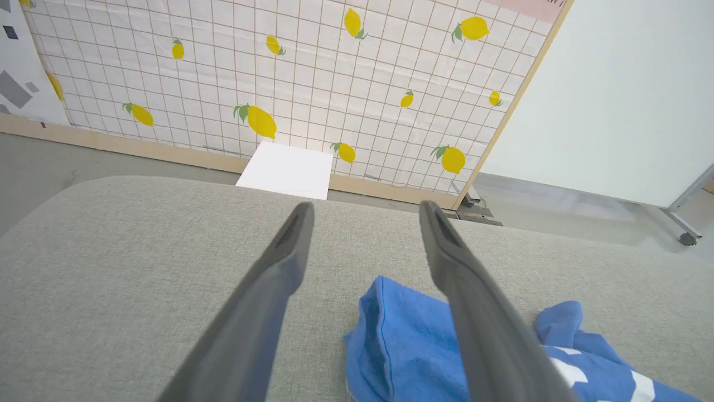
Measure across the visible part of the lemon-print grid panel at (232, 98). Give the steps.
Real span ~ 123.1 cm
Endpoints: (66, 98), (513, 98)
Apparent span = 513 - 66 = 447 px
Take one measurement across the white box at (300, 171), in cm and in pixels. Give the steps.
Real span ~ 22.1 cm
Endpoints: (248, 163), (330, 176)
Apparent span = sqrt((330 - 248)**2 + (176 - 163)**2) = 83 px
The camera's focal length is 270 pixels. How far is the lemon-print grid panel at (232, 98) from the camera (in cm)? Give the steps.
Distance from the camera = focal length * real span / apparent span = 270 * 123.1 / 447 = 74.4 cm
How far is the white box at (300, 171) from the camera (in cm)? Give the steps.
Distance from the camera = focal length * real span / apparent span = 270 * 22.1 / 83 = 71.9 cm
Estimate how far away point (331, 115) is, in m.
0.758
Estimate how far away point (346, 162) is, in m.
0.853
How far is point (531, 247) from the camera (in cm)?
35.6
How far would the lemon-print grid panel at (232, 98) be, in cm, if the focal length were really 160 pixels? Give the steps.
Distance from the camera = focal length * real span / apparent span = 160 * 123.1 / 447 = 44.1 cm
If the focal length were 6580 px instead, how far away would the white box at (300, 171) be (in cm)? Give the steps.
Distance from the camera = focal length * real span / apparent span = 6580 * 22.1 / 83 = 1752.0 cm
